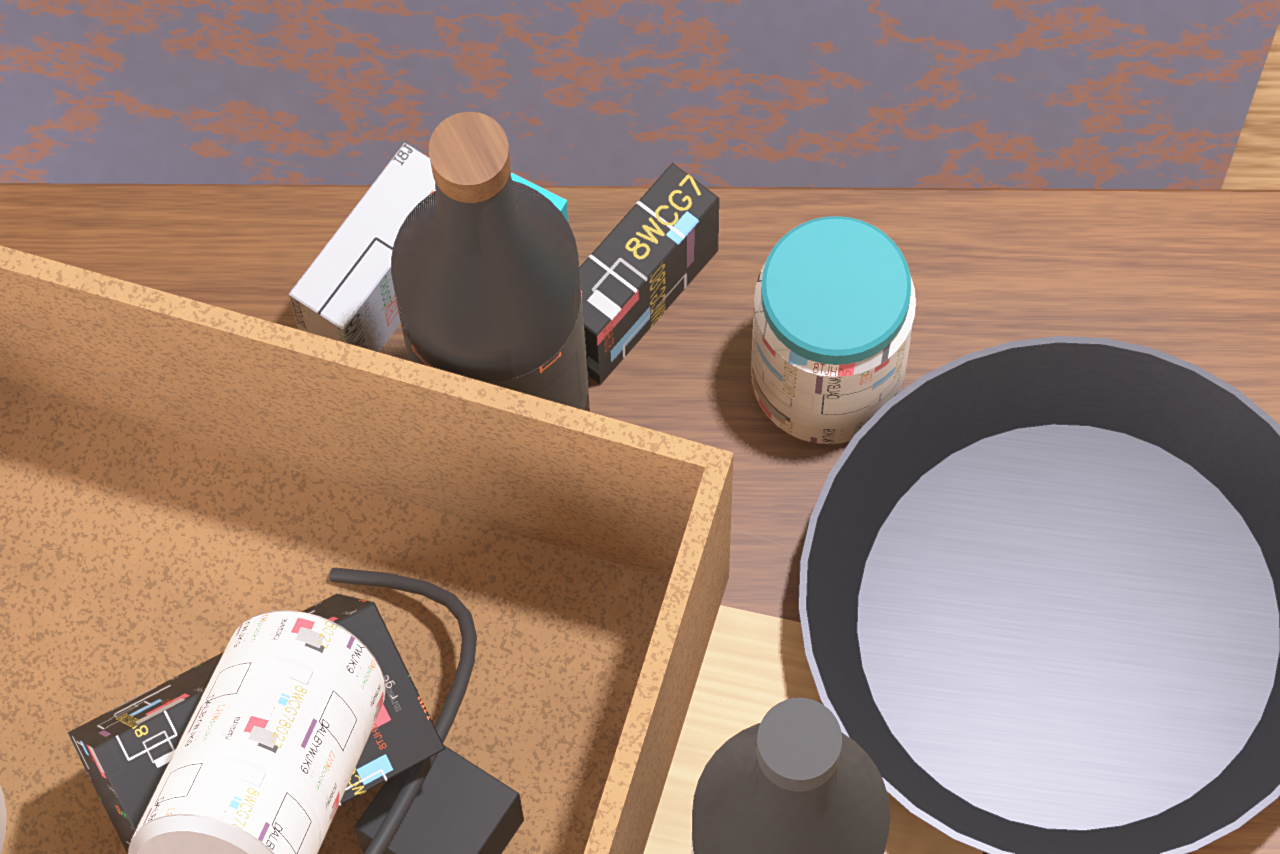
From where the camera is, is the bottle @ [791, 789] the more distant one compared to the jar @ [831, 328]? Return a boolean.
False
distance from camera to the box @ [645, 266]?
Approximately 1.62 m.
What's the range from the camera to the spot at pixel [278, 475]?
Approximately 1.65 m.
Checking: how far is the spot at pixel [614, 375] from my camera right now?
Approximately 1.67 m.
